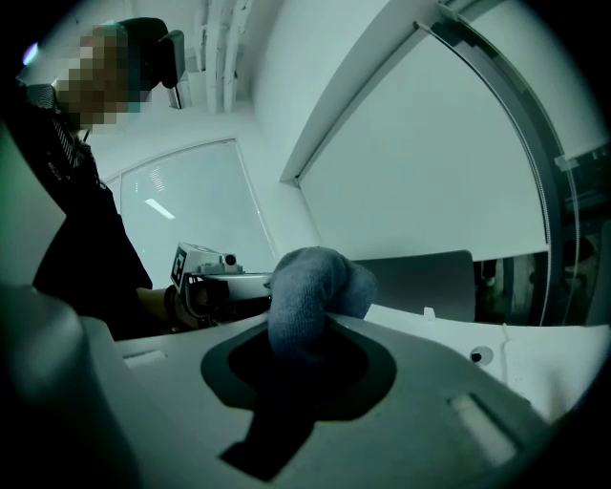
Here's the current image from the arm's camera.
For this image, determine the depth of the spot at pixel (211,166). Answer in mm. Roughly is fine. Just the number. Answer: 1028
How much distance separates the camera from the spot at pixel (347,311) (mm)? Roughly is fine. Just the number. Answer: 109
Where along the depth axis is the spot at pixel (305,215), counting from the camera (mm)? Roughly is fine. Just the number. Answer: 1254
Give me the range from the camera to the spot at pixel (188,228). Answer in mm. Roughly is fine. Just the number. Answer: 906
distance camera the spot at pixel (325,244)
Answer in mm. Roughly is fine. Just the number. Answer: 1194
